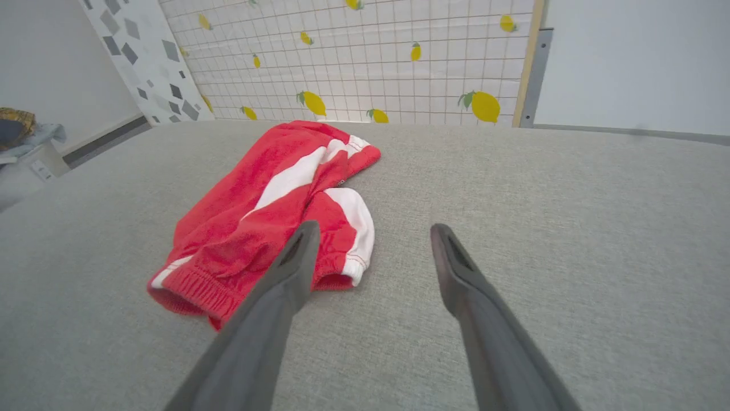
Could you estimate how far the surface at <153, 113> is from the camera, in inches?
Approximately 51.3 inches.
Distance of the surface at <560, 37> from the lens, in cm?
Approximately 72.6 centimetres.
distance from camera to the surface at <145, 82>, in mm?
Approximately 1192 millimetres.
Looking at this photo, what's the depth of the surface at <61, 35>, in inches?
Approximately 49.2 inches.
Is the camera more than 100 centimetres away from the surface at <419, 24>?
Nope.
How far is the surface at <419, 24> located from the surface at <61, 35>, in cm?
Approximately 171.5 centimetres.
